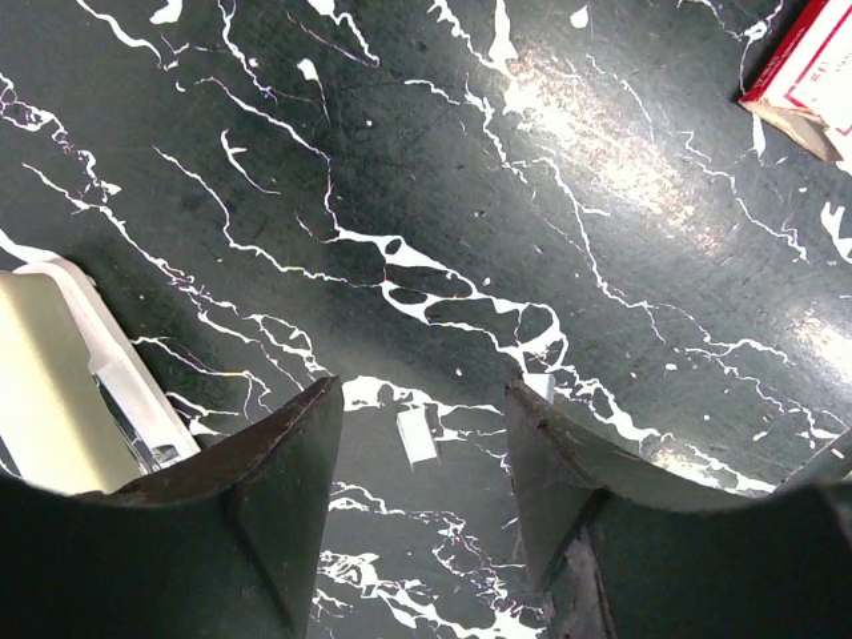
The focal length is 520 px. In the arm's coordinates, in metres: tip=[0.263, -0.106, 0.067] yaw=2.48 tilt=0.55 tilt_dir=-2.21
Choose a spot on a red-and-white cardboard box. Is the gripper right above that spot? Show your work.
Red-and-white cardboard box: at (800, 93)
Going straight down, the gripper lands at: (425, 327)
Gap right in the picture ≈ 0.119 m
Gap up in the picture ≈ 0.085 m
Picture right, in the arm's axes = (cos(yaw), sin(yaw)) = (cos(2.48), sin(2.48)) = (-0.789, 0.614)
Picture up, in the arm's axes = (-sin(yaw), cos(yaw)) = (-0.614, -0.789)
Move = gap right × picture right + gap up × picture up = 0.119 × (-0.789, 0.614) + 0.085 × (-0.614, -0.789) = (-0.146, 0.006) m
Target = tip + move = (0.263, -0.106) + (-0.146, 0.006) = (0.117, -0.100) m
Distance to move = √((-0.146)² + 0.006²) = 0.146 m
Lined up (within 0.02 m)? 0.146 ≥ 0.02, so no
